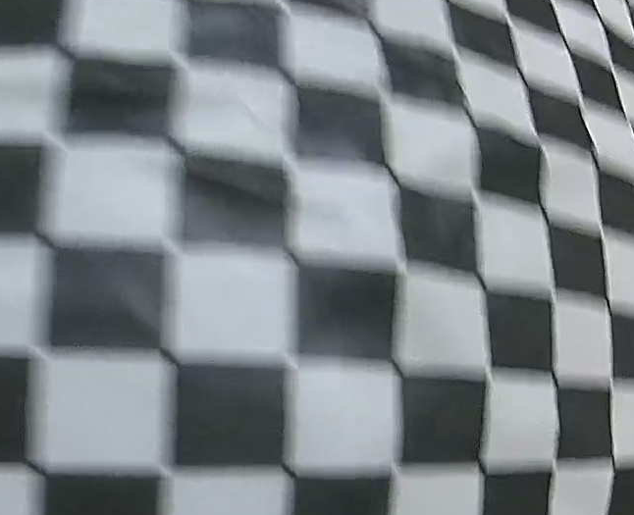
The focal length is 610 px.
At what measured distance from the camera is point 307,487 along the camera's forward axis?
0.212m

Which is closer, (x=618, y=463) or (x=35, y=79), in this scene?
(x=35, y=79)

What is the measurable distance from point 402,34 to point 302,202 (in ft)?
0.361

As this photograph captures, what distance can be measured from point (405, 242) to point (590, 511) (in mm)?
162

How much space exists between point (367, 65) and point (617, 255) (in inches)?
6.51

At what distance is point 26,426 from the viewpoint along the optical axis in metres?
0.181

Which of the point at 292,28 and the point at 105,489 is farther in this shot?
the point at 292,28

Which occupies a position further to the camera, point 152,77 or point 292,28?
point 292,28

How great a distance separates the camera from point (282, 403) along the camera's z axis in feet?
0.708

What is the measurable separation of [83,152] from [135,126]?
0.88 inches

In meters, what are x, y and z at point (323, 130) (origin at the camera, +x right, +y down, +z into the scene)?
(0.004, -0.052, 0.249)

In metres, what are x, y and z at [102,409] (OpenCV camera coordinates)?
(-0.072, 0.051, 0.192)

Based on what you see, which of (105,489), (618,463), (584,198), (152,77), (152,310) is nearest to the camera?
(105,489)

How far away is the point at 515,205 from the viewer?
0.282m

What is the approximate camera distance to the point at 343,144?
251mm

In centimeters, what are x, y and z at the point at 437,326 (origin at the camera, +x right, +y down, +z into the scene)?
(5.0, 2.7, 24.8)

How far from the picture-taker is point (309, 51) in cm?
25.8

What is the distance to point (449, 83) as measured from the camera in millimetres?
284

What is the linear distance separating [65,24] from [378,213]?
14.8cm

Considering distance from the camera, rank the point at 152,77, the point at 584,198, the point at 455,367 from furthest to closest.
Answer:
the point at 584,198
the point at 455,367
the point at 152,77

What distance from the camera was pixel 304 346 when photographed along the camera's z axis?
0.224m

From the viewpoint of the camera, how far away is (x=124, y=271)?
206 millimetres

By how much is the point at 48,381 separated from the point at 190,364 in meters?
0.050
